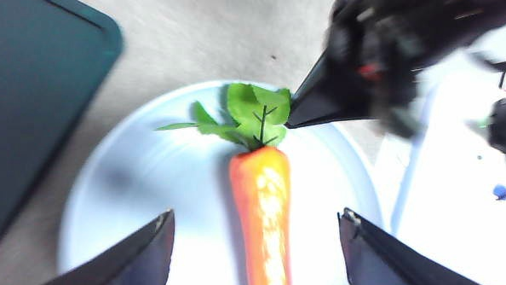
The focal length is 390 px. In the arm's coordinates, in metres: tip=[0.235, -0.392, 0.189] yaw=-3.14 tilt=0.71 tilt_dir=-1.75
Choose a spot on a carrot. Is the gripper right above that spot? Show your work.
Carrot: pixel (265, 254)
Spot straight below the gripper: (224, 255)
Offset right in the picture: about 0.026 m
Offset up in the picture: about -0.002 m
Picture right, in the arm's axes = (cos(yaw), sin(yaw)) = (cos(-3.14), sin(-3.14)) = (-1.000, -0.002)
Picture up, in the arm's axes = (-sin(yaw), cos(yaw)) = (0.002, -1.000)
Move = offset right * picture right + offset up * picture up = 0.026 * (-1.000, -0.002) + (-0.002) * (0.002, -1.000) = (-0.026, 0.002) m
New position = tip + move = (0.235, -0.392) + (-0.026, 0.002) = (0.209, -0.390) m
Distance to move = sqrt((-0.026)^2 + 0.002^2) = 0.026 m
Lined up (within 0.02 m)? 0.026 >= 0.02, so no
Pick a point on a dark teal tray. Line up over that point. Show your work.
Dark teal tray: pixel (31, 84)
Spot straight below the gripper: (224, 255)
Offset right in the picture: about -0.155 m
Offset up in the picture: about 0.129 m
Picture right, in the arm's axes = (cos(yaw), sin(yaw)) = (cos(-3.14), sin(-3.14)) = (-1.000, -0.002)
Picture up, in the arm's axes = (-sin(yaw), cos(yaw)) = (0.002, -1.000)
Move = offset right * picture right + offset up * picture up = -0.155 * (-1.000, -0.002) + 0.129 * (0.002, -1.000) = (0.155, -0.129) m
New position = tip + move = (0.235, -0.392) + (0.155, -0.129) = (0.390, -0.521) m
Distance to move = sqrt(0.155^2 + (-0.129)^2) = 0.202 m
Lined up already (within 0.02 m)? 0.202 >= 0.02, so no
